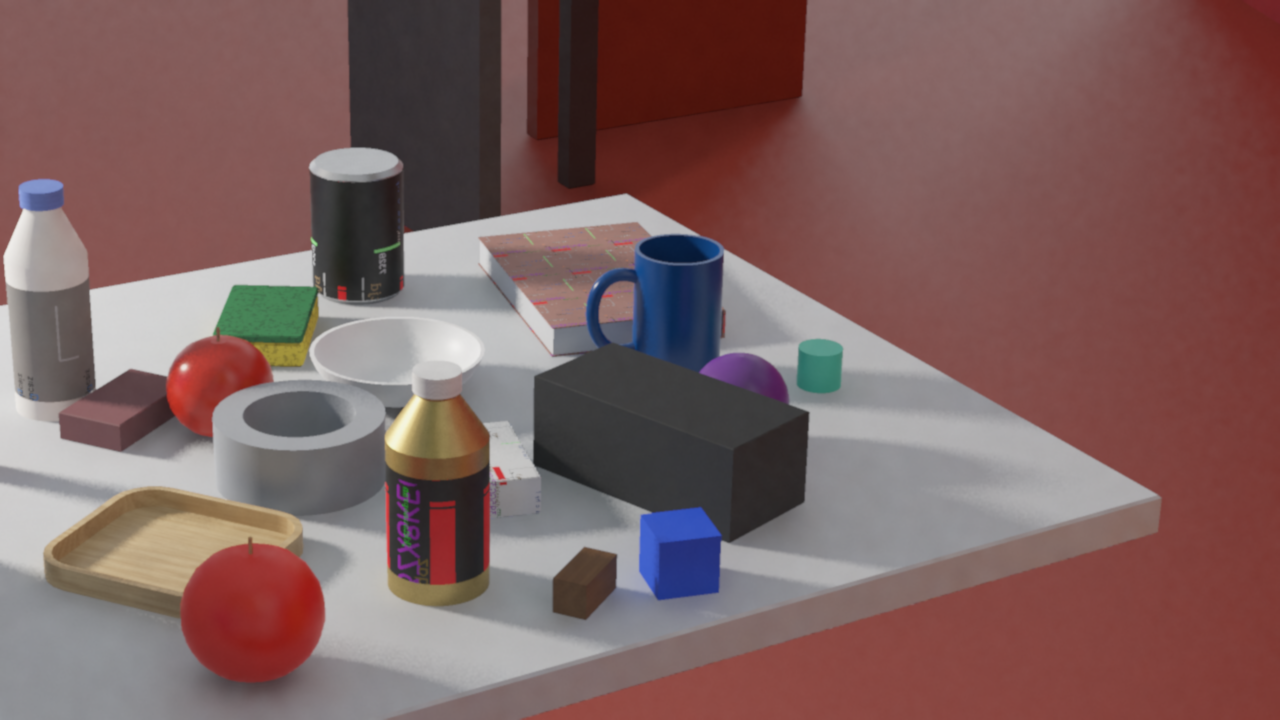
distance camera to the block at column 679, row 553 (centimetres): 154
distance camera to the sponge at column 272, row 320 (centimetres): 189
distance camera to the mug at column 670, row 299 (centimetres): 181
